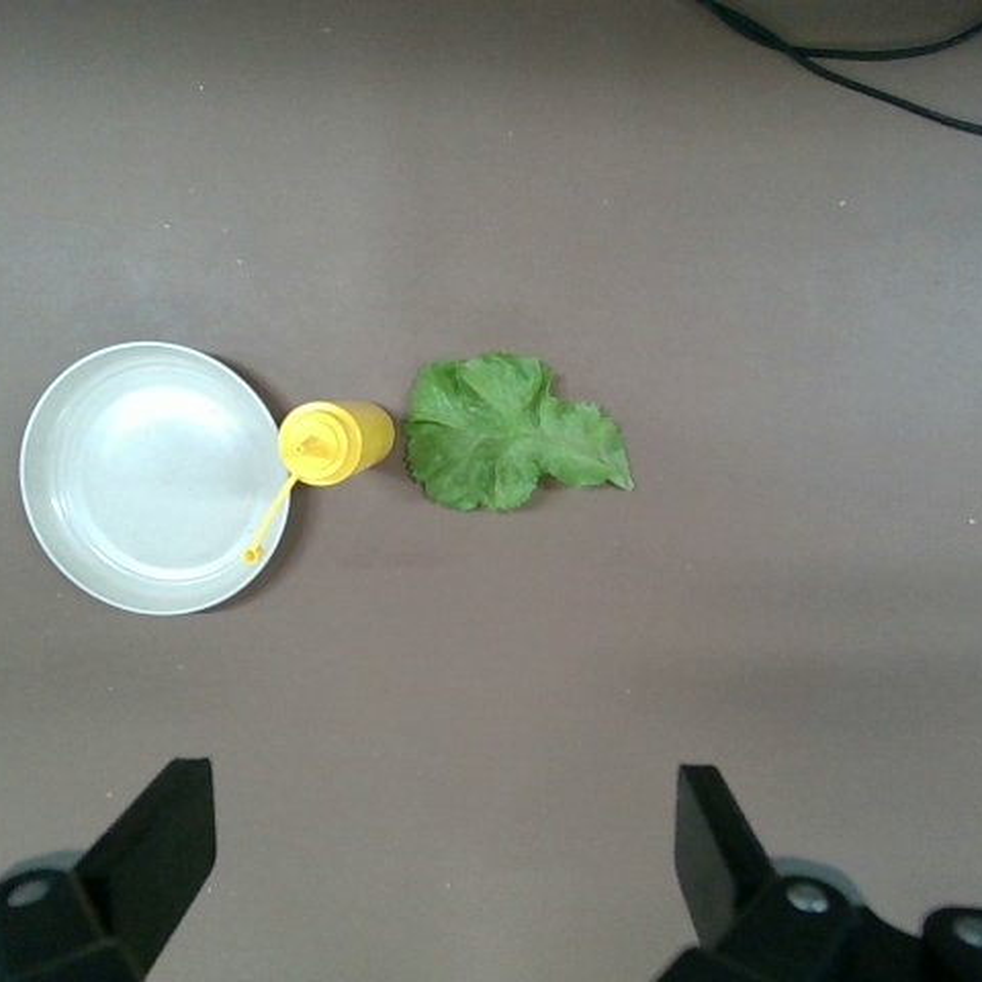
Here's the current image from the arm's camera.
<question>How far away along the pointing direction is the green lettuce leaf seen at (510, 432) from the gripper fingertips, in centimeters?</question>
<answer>Around 40.2cm</answer>
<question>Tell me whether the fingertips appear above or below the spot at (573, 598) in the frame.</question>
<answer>Below</answer>
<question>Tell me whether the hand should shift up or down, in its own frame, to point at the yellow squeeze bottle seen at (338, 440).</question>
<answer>Up</answer>
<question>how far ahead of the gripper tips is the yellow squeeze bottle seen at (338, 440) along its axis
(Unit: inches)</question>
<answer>Around 10.9in</answer>
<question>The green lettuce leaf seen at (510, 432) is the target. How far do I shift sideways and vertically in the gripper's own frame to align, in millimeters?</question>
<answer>Right 19mm and up 57mm</answer>
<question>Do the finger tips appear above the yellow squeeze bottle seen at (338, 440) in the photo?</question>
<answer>No</answer>
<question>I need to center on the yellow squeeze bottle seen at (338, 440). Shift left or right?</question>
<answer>Left</answer>
